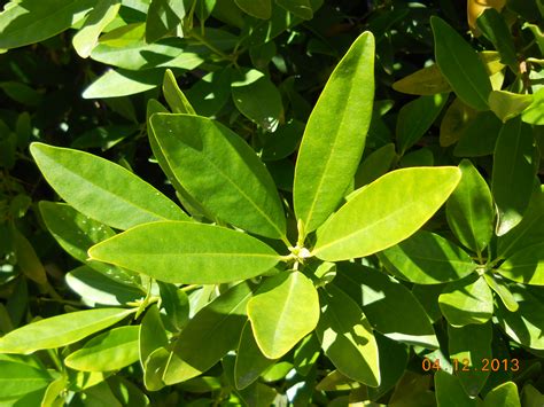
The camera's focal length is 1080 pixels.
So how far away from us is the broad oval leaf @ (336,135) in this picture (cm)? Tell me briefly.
48.2 centimetres.
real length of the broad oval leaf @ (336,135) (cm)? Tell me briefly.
around 9.3 centimetres
